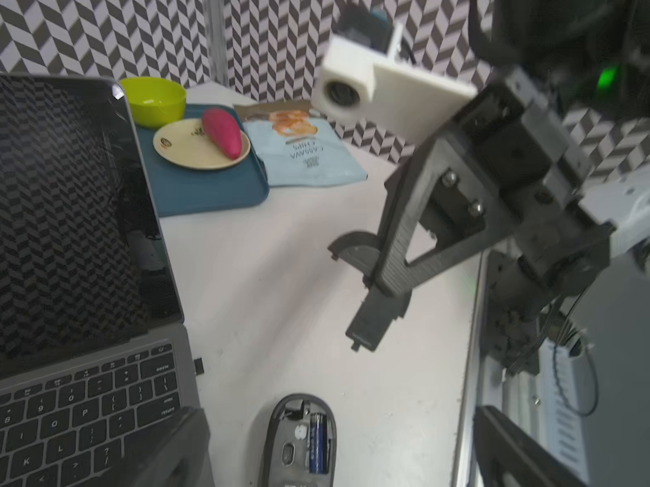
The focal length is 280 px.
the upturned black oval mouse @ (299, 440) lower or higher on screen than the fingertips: lower
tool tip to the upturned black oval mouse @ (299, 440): 17.8 centimeters
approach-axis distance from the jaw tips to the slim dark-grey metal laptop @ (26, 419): 7.5 centimeters
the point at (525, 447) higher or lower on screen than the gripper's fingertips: lower
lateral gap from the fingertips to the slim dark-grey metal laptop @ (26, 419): 22.2 centimeters to the left
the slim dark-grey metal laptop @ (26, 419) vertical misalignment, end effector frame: 12.4 centimeters down
